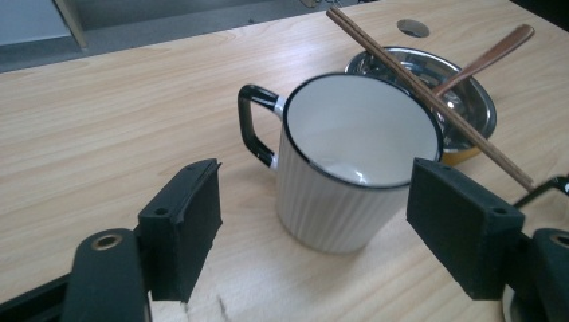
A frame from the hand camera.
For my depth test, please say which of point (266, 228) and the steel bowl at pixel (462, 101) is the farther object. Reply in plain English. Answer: Between point (266, 228) and the steel bowl at pixel (462, 101), the greater distance from the camera belongs to the steel bowl at pixel (462, 101).
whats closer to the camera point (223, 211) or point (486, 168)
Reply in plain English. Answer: Point (223, 211) and point (486, 168) differ in depth, and the closer of them is point (223, 211).
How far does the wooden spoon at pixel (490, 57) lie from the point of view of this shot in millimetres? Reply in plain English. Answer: From the lens, the wooden spoon at pixel (490, 57) is about 272 millimetres away.
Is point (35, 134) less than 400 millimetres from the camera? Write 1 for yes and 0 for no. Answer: 1
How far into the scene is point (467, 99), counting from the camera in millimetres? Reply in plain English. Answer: The camera's distance to point (467, 99) comes out to 269 millimetres.
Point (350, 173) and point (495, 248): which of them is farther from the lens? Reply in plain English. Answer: From the camera's viewpoint, the farther of point (350, 173) and point (495, 248) is point (350, 173).
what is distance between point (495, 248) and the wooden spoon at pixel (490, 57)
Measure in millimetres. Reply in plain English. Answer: distance from point (495, 248) to the wooden spoon at pixel (490, 57) is roughly 276 millimetres
